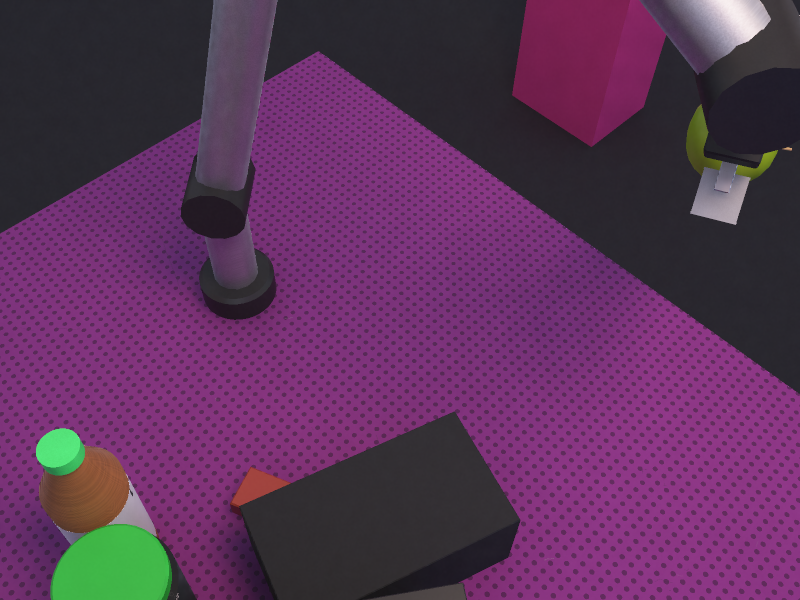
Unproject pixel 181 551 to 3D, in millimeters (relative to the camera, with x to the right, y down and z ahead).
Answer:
(-191, 220, 768)

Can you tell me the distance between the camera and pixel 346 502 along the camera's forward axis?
2.318 feet

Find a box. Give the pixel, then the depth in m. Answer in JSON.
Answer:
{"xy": [385, 520], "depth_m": 0.698}

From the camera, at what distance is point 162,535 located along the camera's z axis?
2.547ft

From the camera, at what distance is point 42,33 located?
2.51m

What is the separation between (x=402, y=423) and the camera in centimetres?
84.7

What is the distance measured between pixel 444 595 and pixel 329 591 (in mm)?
134

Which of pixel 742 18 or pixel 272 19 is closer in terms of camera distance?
pixel 742 18

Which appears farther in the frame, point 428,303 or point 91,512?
point 428,303

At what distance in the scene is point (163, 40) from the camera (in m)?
2.50

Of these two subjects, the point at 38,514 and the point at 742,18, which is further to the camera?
the point at 38,514

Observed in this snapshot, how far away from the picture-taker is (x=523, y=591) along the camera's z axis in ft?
2.47

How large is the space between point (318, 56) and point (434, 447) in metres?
0.64

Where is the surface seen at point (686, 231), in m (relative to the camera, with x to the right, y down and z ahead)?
(0.688, -0.165, 2.109)

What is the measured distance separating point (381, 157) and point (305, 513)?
499mm

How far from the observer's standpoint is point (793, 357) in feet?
6.24

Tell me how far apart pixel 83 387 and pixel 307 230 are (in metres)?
0.29

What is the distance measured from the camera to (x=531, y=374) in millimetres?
882
